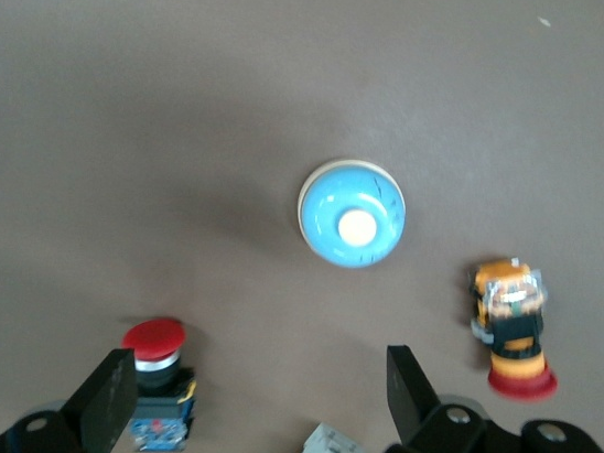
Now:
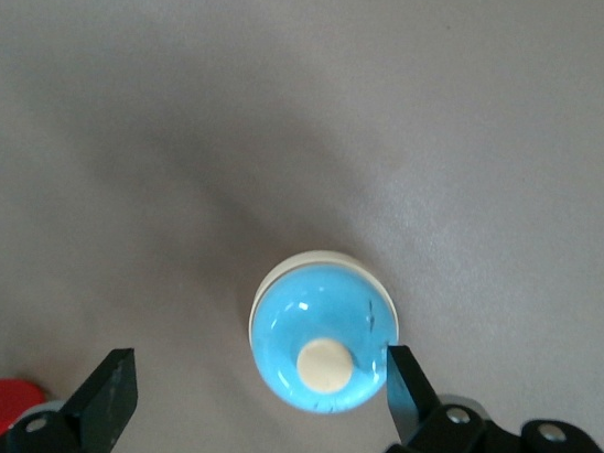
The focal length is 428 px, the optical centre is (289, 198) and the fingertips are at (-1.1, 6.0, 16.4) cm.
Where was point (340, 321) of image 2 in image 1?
[358, 197]
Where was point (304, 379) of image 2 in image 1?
[348, 241]
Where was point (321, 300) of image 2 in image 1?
[342, 189]
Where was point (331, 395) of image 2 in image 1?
[368, 245]
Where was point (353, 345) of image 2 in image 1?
[371, 209]
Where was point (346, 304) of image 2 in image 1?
[359, 186]
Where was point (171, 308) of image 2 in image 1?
[243, 236]
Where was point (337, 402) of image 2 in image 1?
[374, 250]
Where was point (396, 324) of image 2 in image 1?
[398, 190]
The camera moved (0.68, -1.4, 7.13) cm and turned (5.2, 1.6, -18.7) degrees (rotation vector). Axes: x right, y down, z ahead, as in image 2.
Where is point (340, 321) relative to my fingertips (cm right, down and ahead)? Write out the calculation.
In image 1: (358, 197)
Lens distortion: small
Without the rotation = (358, 197) rotated by (-5.2, -1.6, 18.7) degrees = (337, 256)
Disparity in y = 256 - 321 = -65 px
Pixels from centre = 256 - 198 = 58 px
Depth = (focal length * move down - pixels from centre * move ahead) / disparity = (428 * (-1.4) - 58 * 7.13) / (-65) = (-599.2 - 413.54) / (-65) = -1012.74 / (-65) = 15.6 cm
Right of the camera = (x - centre x) * depth / focal length = (340 - 289) * 15.6 / 428 = 1.9 cm
Down from the camera = (y - centre y) * depth / focal length = (321 - 198) * 15.6 / 428 = 4.5 cm
Offset = (right, down, depth) - fingertips = (1.9, 4.5, 15.6) - (-1.1, 6.0, 16.4) = (3.0, -1.5, -0.8) cm
Is that point where the fingertips would close? maybe
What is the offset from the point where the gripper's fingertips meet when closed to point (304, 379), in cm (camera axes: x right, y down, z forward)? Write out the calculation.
In image 1: (348, 241)
Lens distortion: small
Without the rotation = (348, 241) rotated by (-5.2, -1.6, 18.7) degrees = (313, 295)
Disparity in y = 295 - 379 = -84 px
Pixels from centre = 295 - 198 = 97 px
Depth = (focal length * move down - pixels from centre * move ahead) / disparity = (428 * (-1.4) - 97 * 7.13) / (-84) = (-599.2 - 691.61) / (-84) = -1290.81 / (-84) = 15.4 cm
Right of the camera = (x - centre x) * depth / focal length = (304 - 289) * 15.4 / 428 = 0.5 cm
Down from the camera = (y - centre y) * depth / focal length = (379 - 198) * 15.4 / 428 = 6.5 cm
Offset = (right, down, depth) - fingertips = (0.5, 6.5, 15.4) - (-1.1, 6.0, 16.4) = (1.6, 0.5, -1.0) cm
Is that point where the fingertips would close? yes
